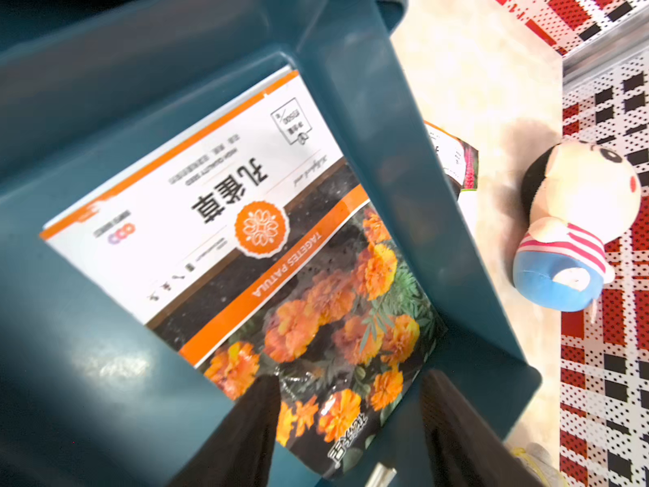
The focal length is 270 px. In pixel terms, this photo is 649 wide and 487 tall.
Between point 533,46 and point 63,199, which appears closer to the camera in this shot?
point 63,199

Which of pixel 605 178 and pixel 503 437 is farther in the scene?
pixel 605 178

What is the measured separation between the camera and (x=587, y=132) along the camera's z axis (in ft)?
1.357

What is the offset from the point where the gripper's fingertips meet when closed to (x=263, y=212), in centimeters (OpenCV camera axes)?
(-4.1, -6.5, 5.7)

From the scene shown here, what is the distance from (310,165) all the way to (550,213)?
0.882ft

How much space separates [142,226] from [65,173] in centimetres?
3.3

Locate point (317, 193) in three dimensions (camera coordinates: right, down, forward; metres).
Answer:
(-0.003, -0.028, 0.166)

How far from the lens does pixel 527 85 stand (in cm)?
35.8

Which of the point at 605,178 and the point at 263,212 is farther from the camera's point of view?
the point at 605,178

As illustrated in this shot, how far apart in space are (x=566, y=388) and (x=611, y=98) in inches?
16.66

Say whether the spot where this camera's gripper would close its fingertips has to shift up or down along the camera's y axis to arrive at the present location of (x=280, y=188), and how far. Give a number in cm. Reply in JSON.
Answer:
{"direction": "up", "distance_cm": 7.8}

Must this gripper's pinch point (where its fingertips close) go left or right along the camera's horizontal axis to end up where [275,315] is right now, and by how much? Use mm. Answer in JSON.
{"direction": "left", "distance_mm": 36}

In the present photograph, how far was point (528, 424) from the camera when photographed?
29.0cm

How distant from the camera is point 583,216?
248 mm

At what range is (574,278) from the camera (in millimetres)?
238

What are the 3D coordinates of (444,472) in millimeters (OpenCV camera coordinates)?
(35, 62, 77)

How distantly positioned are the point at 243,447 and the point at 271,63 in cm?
15.8

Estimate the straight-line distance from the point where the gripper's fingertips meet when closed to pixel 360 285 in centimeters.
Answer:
9.5

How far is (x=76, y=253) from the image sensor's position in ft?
0.413

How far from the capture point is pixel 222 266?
0.146 meters

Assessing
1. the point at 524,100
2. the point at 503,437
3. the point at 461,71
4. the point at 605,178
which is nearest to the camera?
the point at 503,437

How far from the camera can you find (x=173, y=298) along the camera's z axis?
5.48 inches

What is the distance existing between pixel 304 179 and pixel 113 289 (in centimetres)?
10.4

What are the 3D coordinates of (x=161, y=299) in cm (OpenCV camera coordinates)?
(-7.7, 2.5, 13.7)

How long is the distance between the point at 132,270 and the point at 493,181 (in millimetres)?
346

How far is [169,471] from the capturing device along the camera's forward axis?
0.161m

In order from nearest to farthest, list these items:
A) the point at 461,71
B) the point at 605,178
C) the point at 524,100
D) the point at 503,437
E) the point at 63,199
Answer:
the point at 63,199 < the point at 503,437 < the point at 605,178 < the point at 461,71 < the point at 524,100
